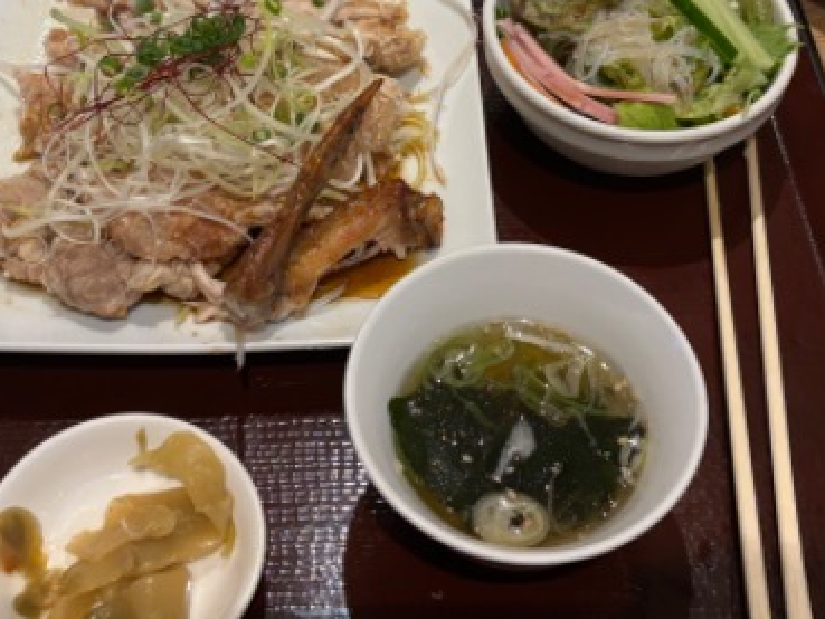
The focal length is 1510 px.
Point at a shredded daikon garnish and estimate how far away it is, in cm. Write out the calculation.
Position in the image: (213, 90)
Endpoints: (39, 126), (419, 50)
Size in pixels = sqrt((419 - 39)^2 + (126 - 50)^2) = 388 px
Actual size ≈ 15.0 cm
Distance from the camera = focal length * actual size / size in pixels = 1510 * 15.0 / 388 = 58.4 cm
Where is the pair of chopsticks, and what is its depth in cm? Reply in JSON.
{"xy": [779, 463], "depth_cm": 48.7}
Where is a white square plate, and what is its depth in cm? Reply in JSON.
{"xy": [16, 34], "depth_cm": 60.5}
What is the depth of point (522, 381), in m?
0.488
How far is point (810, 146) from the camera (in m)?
0.581
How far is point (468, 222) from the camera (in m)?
0.537
